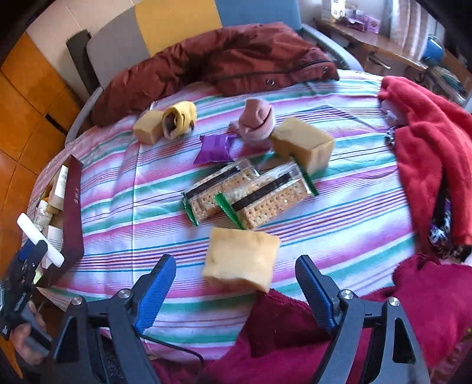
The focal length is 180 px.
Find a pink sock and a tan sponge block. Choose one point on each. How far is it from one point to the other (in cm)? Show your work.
Pink sock: pixel (256, 121), depth ≈ 19.3 cm
Tan sponge block: pixel (242, 260), depth ≈ 16.2 cm
Offset in the image plane ≈ 14.9 cm
Depth offset = 19.3 - 16.2 = 3.1 cm
Distance = √(offset in the image plane² + depth offset²) = √(14.9² + 3.1²) = 15.2 cm
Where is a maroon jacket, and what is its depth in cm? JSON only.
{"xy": [221, 59], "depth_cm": 28.1}
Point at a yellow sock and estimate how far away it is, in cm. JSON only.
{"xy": [179, 118], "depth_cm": 24.2}
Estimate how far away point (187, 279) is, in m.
0.20
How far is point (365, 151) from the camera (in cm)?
22.6
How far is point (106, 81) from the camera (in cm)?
64.4
